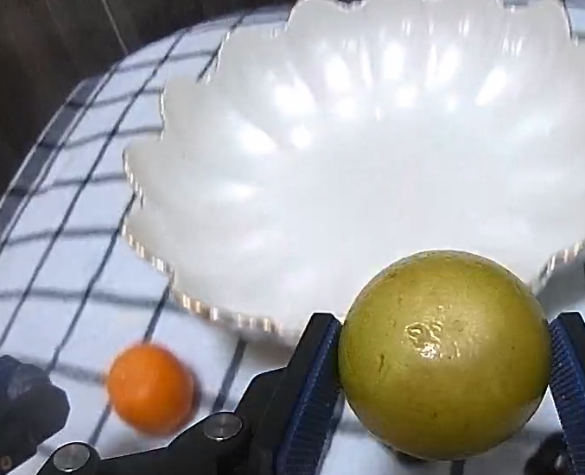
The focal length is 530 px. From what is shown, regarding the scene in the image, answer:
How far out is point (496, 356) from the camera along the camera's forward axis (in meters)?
0.09

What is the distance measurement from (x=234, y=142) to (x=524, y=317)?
0.29 metres

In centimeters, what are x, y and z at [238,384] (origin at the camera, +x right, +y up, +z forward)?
(-3.0, -7.4, 26.3)

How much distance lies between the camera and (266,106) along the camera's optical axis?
365 millimetres

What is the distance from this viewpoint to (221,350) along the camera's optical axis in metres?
0.28

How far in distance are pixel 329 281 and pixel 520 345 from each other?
0.19 metres

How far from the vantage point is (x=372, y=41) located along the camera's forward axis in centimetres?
35.9

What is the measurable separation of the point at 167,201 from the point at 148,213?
23mm

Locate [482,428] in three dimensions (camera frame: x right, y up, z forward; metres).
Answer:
(0.033, -0.037, 0.091)

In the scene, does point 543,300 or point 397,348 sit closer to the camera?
point 397,348

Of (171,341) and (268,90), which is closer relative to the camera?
(171,341)

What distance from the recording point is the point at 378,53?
1.177 ft

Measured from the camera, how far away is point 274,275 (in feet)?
0.95

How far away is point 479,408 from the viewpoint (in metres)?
0.09

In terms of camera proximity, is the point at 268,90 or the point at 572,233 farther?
the point at 268,90

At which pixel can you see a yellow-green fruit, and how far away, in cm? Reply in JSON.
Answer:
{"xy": [444, 353], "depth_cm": 9.2}

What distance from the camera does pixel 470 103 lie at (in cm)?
32.7

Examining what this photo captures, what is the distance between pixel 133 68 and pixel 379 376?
1.608 feet

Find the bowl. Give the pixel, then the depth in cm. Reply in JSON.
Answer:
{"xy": [231, 183], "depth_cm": 34.1}
